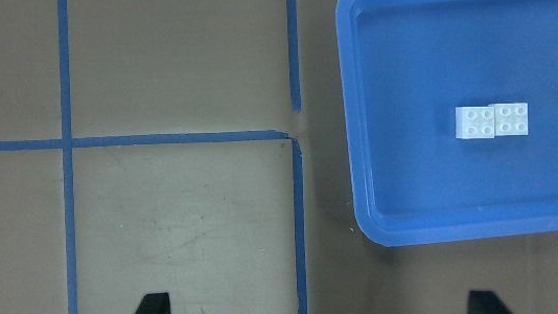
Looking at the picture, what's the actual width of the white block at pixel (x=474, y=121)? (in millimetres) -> The white block at pixel (x=474, y=121): about 36 millimeters.
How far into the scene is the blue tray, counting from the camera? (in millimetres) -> Maybe 506 millimeters.
